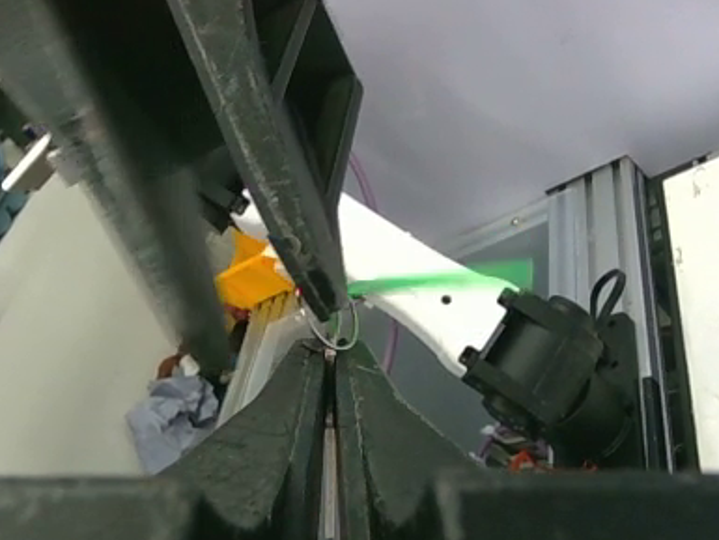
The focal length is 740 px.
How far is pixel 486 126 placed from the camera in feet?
2.37

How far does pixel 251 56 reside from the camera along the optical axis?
123mm

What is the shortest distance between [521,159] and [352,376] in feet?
2.16

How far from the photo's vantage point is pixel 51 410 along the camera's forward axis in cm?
234.1

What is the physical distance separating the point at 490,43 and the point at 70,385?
7.072 ft

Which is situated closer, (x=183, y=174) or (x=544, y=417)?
(x=183, y=174)

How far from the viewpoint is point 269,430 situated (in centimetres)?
9.4

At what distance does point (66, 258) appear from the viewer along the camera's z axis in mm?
2586

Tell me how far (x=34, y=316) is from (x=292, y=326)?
1747 mm

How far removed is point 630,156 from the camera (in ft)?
2.35

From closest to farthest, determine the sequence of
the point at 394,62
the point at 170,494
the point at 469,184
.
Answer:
the point at 170,494
the point at 394,62
the point at 469,184

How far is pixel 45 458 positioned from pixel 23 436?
10.1cm

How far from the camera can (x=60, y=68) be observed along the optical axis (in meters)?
0.13

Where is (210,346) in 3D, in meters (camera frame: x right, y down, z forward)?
(-0.027, 0.014, 0.130)

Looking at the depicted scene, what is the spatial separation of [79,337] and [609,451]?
229.2cm

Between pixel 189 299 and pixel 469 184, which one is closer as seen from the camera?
pixel 189 299

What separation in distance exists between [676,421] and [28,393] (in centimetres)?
220.9

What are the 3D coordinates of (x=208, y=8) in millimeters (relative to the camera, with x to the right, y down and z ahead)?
(-26, -45, 124)

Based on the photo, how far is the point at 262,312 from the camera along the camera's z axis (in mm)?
1067

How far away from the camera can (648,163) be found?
2.356ft

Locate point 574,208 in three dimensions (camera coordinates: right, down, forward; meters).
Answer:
(0.213, -0.061, 0.734)

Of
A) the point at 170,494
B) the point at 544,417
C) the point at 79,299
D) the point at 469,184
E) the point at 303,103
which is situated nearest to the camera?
the point at 170,494

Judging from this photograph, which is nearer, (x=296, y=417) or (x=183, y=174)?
(x=296, y=417)
